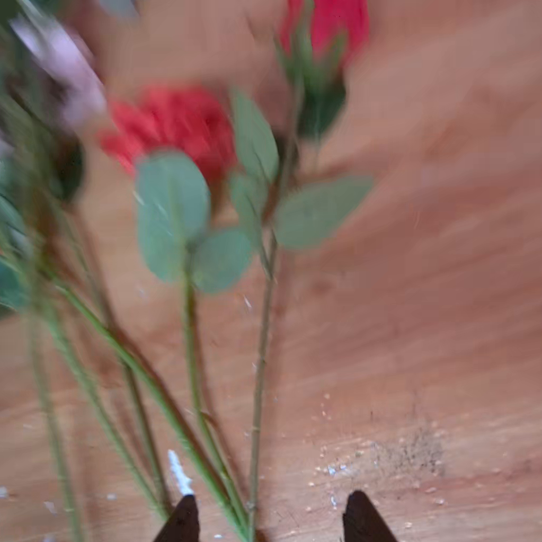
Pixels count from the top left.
Q: Is it wrong to say the red rose seen at (178,117) isn't to the left of the long green stem seen at (33,336)?
A: no
Q: If the gripper ignored the item closer to the image's bottom edge, which of the red rose seen at (178,117) or the long green stem seen at (33,336) would it pick?
A: the red rose
Q: Which is nearer to bumping into the top border of the picture: the red rose seen at (178,117) or the long green stem seen at (33,336)?
A: the red rose
Q: If someone blew on the long green stem seen at (33,336) from the side facing away from the middle of the photo, which way would it drift in the image, left or right?
A: right
